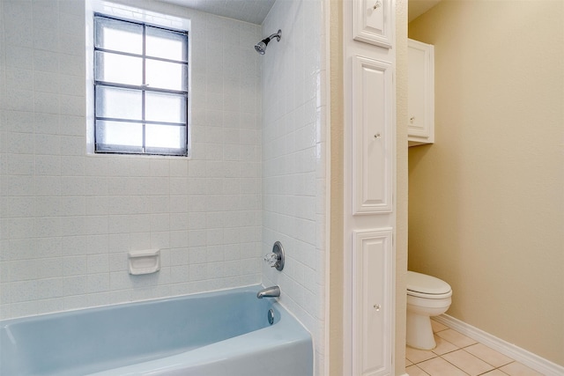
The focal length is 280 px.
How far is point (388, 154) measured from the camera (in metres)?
1.38

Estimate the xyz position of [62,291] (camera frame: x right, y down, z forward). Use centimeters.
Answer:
(-129, 60, 164)

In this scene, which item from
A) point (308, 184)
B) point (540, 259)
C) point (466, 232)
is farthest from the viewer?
point (466, 232)

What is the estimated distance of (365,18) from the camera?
131 cm

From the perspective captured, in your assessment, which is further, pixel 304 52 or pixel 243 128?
pixel 243 128

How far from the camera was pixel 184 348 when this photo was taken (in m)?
1.84

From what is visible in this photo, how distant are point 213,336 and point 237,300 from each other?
0.89 feet

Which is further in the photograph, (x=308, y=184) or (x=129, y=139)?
(x=129, y=139)

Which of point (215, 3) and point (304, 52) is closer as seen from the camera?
point (304, 52)

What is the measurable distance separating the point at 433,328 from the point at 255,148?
1961 mm

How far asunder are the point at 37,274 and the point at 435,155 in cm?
286

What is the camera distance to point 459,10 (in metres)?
2.10

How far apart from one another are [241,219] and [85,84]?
1.28 metres

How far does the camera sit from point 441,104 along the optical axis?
2.25 metres

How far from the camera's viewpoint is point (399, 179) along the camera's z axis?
1473 millimetres

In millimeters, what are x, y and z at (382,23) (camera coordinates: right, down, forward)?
(486, -801, 1360)

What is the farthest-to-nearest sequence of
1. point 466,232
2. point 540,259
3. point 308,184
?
point 466,232, point 540,259, point 308,184

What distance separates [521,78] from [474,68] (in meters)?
0.33

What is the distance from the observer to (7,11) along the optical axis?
5.05 feet

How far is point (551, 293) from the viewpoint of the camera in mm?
1629

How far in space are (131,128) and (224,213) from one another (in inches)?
33.4

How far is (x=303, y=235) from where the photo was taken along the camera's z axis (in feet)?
4.80

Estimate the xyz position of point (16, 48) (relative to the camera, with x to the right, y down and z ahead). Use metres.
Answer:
(-1.47, -0.77, 1.54)
